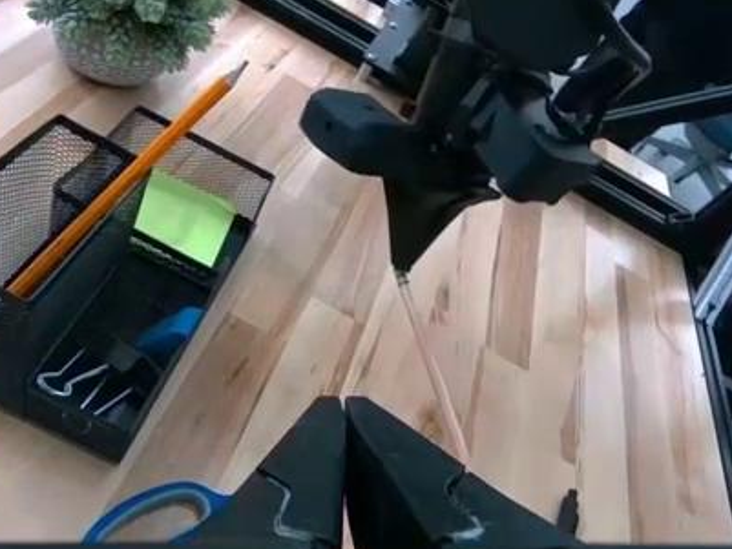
What is the fingertip distance to the orange pencil at <123, 174>? Answer in cm. A rough figure will do.
The orange pencil at <123, 174> is located 21 centimetres from the end effector's fingertips.
